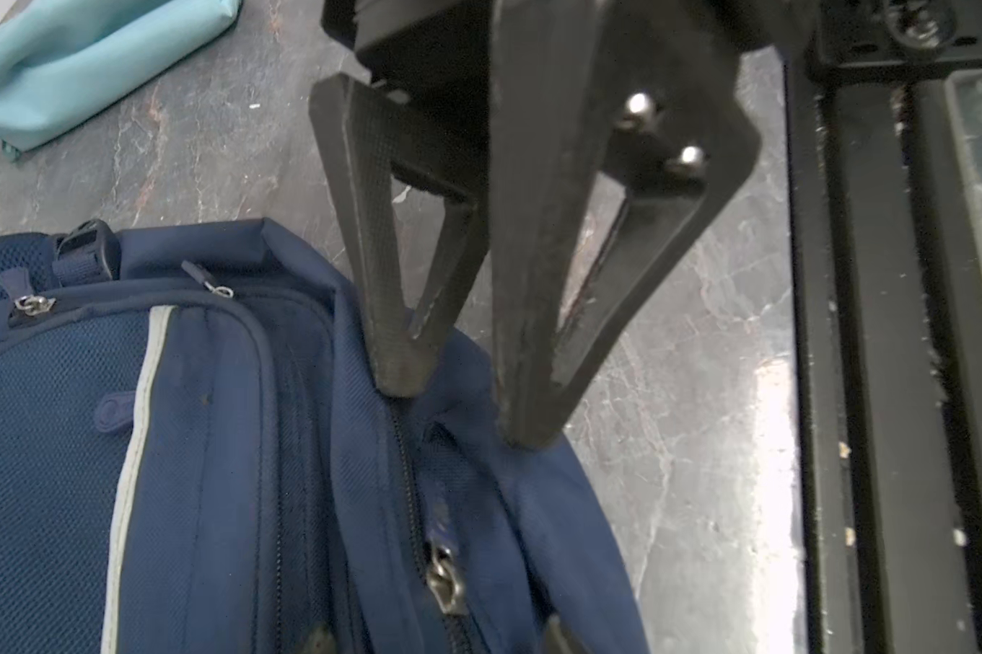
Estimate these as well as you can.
Query: To push the bag located at (125, 559) aside, should the gripper travel along the right or left part of the frame?
Result: Left.
Query: If every pixel's y were replaced by height minus y, which side would the bag located at (125, 559) land on, right or left?
Result: Left.
